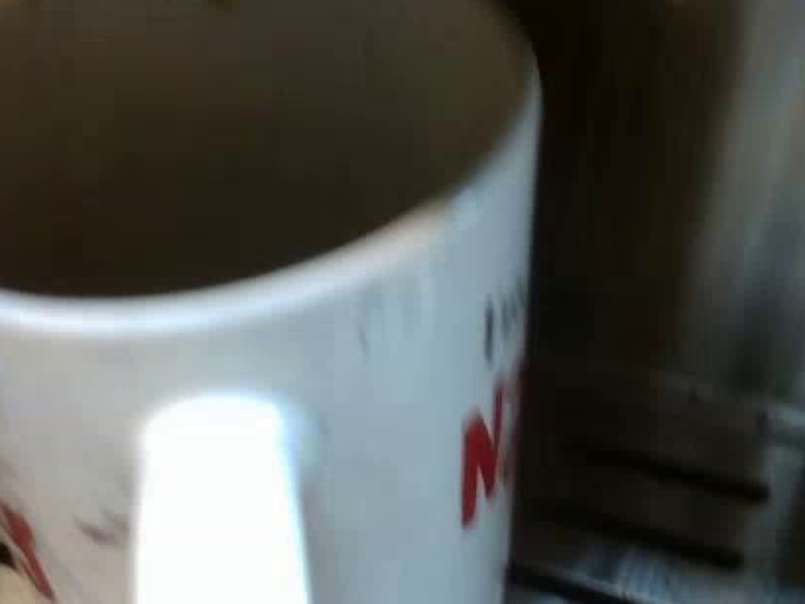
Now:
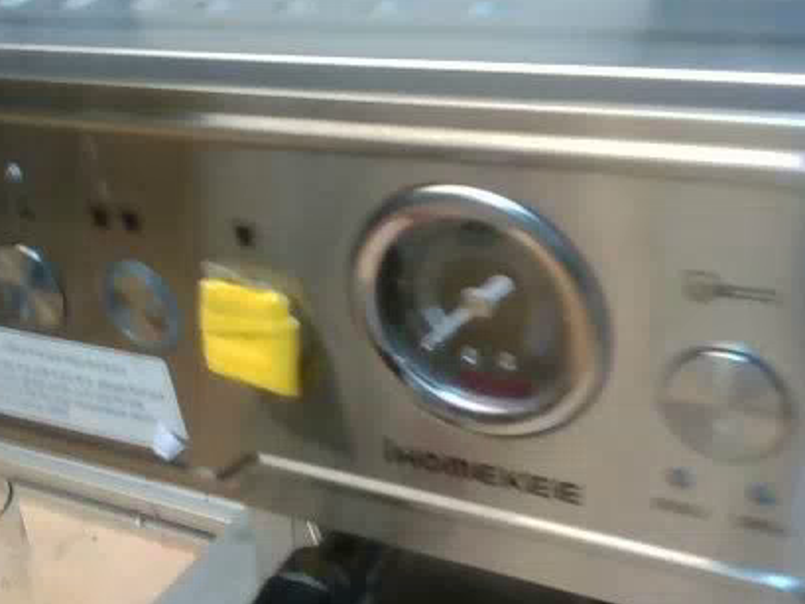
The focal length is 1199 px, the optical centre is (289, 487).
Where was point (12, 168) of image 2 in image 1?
out of view
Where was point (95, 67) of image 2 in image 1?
out of view
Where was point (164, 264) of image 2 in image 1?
out of view
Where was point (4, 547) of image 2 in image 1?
out of view
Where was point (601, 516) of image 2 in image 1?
out of view
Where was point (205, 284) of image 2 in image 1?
out of view
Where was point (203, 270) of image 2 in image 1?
out of view
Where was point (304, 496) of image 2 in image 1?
out of view
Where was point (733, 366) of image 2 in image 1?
out of view
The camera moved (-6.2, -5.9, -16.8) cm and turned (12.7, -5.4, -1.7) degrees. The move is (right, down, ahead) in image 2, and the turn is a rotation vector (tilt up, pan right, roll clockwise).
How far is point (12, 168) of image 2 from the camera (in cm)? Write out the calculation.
Same point in image 1: out of view, so can't triangulate
Estimated depth ≈ 24.3 cm
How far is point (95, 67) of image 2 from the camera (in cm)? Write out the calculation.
Same point in image 1: out of view, so can't triangulate
Estimated depth ≈ 22.5 cm
